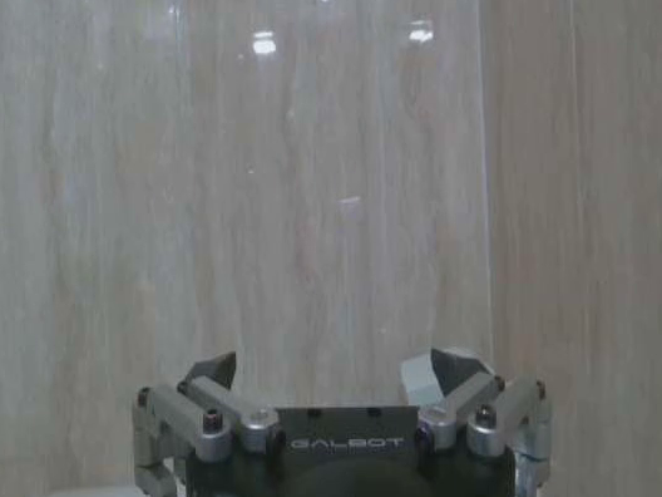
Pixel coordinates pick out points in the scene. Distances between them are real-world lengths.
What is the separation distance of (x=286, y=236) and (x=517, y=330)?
13.81 inches

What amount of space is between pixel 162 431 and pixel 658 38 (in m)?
0.366

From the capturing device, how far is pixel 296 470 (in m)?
0.118

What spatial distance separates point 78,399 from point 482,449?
2.400 ft

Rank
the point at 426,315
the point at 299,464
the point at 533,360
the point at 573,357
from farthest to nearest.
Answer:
the point at 426,315
the point at 533,360
the point at 573,357
the point at 299,464

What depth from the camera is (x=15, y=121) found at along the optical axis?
26.44 inches

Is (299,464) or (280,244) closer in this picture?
(299,464)

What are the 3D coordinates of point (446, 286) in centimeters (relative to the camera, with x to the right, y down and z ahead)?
(18.1, 4.4, 63.8)

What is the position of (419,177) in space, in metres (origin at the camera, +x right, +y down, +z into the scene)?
(0.139, -0.083, 0.639)

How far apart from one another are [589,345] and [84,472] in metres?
0.744

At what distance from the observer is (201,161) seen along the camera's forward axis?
657mm

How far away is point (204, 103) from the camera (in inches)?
25.77

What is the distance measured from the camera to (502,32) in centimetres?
55.8

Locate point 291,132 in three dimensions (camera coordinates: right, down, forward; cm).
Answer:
(-6.2, -13.9, 64.9)

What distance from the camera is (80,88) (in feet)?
2.179

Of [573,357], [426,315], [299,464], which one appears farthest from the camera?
[426,315]

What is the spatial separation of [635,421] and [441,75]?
17.08 inches

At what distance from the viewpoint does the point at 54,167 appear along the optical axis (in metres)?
0.670

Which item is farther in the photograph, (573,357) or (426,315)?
(426,315)

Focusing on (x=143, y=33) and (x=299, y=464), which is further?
(x=143, y=33)

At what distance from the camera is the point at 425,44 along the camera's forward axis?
2.086 feet

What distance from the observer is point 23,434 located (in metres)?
0.676

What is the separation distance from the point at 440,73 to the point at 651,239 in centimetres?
38.8
